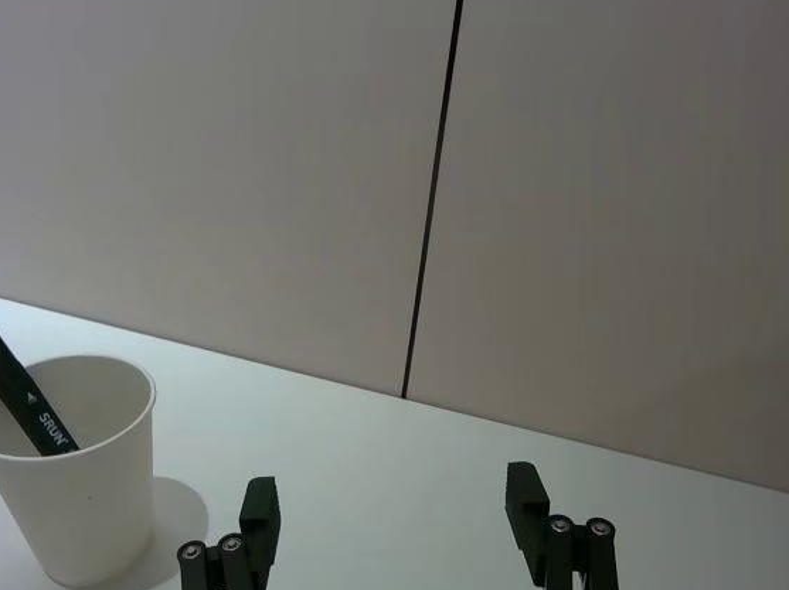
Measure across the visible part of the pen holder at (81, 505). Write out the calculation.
Real size ≈ 12.8 cm
Opposite edges: (30, 365), (144, 549)
Size in pixels = √((144 - 30)² + (549 - 365)²) = 216 px
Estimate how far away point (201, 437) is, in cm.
44.0
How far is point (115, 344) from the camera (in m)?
0.535
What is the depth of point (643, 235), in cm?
37.4
